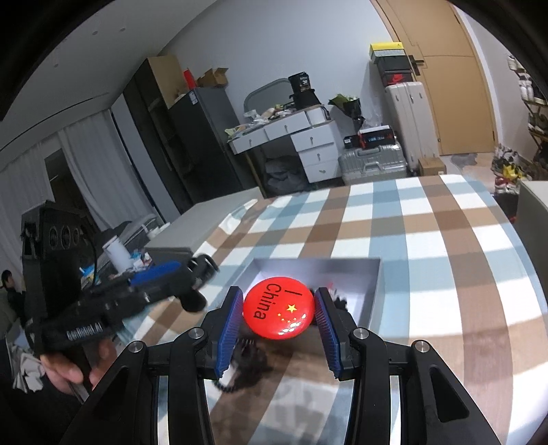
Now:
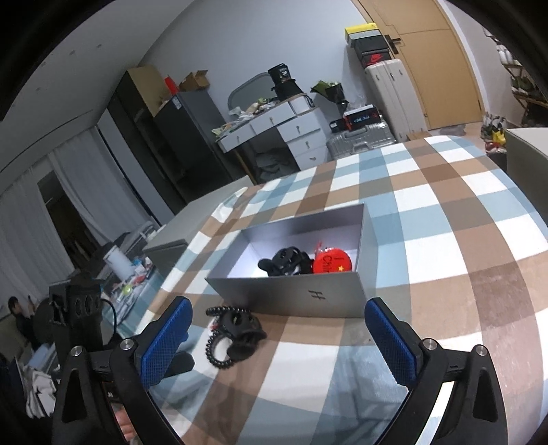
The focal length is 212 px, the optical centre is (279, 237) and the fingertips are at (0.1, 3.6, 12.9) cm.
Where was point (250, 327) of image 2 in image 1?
[257, 359]
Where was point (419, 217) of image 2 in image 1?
[427, 267]
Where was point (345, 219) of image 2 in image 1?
[359, 268]
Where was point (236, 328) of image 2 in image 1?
[243, 359]
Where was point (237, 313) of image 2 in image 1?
[246, 345]
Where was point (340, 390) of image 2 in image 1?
[337, 423]
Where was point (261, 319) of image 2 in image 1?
[267, 351]
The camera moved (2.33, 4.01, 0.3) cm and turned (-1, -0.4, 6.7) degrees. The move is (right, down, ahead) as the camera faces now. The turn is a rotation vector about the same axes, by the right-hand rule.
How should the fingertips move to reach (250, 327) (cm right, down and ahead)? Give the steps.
Match in image 1: (257, 359)
Lens distortion: too large to triangulate
Estimated depth ≈ 19.9 cm
Right of the camera ≈ -2.9 cm
Down from the camera ≈ 9.0 cm
From the fingertips = (right, down, depth) − fingertips = (-2.9, 9.0, 19.9) − (0.1, 3.6, 12.9) = (-3.0, 5.4, 7.0) cm
Would closing now pinch that exact spot? no
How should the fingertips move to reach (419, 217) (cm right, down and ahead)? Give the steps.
Match in image 1: (427, 267)
Lens distortion: too large to triangulate
Estimated depth ≈ 23.1 cm
Right of the camera ≈ 18.2 cm
Down from the camera ≈ -2.7 cm
From the fingertips = (right, down, depth) − fingertips = (18.2, -2.7, 23.1) − (0.1, 3.6, 12.9) = (18.1, -6.3, 10.2) cm
Would closing now pinch that exact spot? no
